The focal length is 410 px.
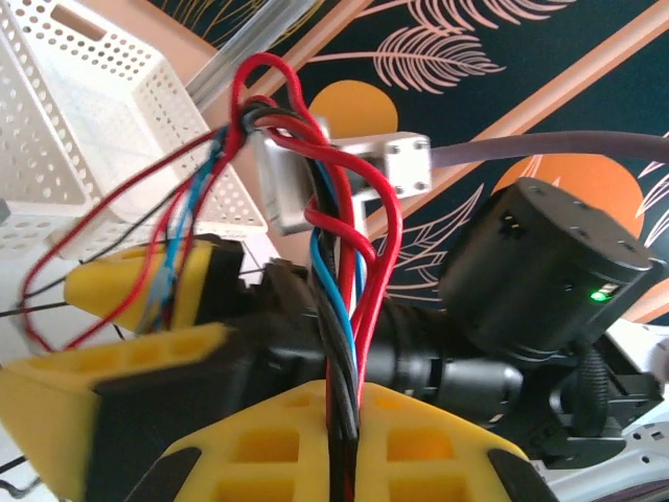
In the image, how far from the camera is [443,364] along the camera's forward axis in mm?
169

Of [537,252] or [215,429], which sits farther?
[537,252]

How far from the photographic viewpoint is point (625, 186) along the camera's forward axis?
0.627 meters

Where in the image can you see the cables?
(350,315)

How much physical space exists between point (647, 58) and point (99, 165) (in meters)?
0.772

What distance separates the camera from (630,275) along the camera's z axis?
5.53 inches

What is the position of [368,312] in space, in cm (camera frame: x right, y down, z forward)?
(0.7, 1.1, 7.7)

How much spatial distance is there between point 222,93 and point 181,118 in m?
0.258

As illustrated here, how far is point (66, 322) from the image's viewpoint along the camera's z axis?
1.089ft

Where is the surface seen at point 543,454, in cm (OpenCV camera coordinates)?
(10.2, 9.7, 19.8)

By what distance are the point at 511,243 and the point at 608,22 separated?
68.1cm

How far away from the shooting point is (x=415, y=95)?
0.722m

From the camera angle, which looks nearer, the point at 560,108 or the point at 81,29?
the point at 81,29

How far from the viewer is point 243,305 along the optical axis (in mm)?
204

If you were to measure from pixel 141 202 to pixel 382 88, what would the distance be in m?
0.464

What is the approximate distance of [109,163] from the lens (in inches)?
19.46

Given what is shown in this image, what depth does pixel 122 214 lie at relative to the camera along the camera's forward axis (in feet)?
1.115

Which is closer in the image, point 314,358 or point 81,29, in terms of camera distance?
point 314,358
